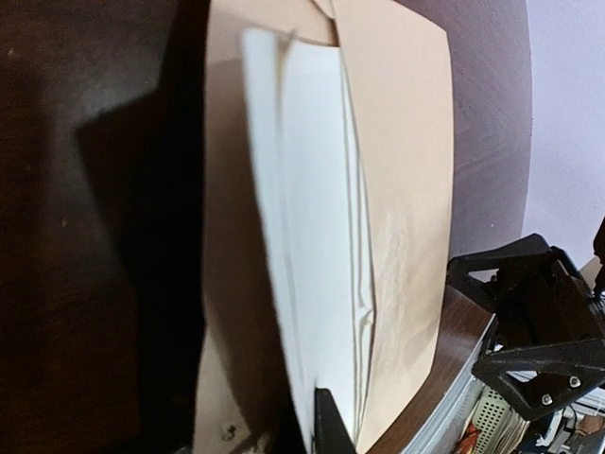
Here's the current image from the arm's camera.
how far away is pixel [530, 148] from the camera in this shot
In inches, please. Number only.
19.6
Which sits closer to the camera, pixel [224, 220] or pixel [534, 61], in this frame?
pixel [224, 220]
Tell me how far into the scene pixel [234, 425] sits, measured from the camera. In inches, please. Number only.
2.9
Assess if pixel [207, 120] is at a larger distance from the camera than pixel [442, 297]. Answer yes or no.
No
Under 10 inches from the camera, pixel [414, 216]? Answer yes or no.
Yes
